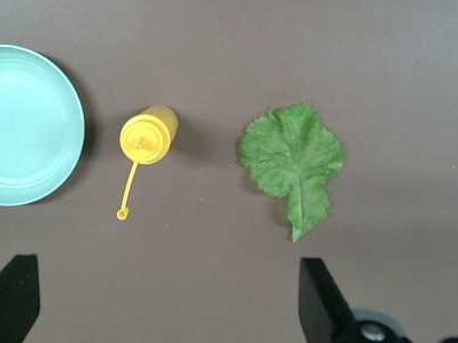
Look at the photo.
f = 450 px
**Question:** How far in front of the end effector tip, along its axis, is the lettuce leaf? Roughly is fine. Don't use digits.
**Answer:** Thirty-eight centimetres

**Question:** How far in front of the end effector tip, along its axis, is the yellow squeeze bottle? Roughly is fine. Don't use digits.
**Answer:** Twenty-five centimetres

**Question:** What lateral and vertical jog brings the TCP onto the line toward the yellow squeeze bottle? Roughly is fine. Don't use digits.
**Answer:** Four centimetres to the left and one centimetre up

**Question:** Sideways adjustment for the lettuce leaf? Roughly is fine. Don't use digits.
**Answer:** Twelve centimetres to the right

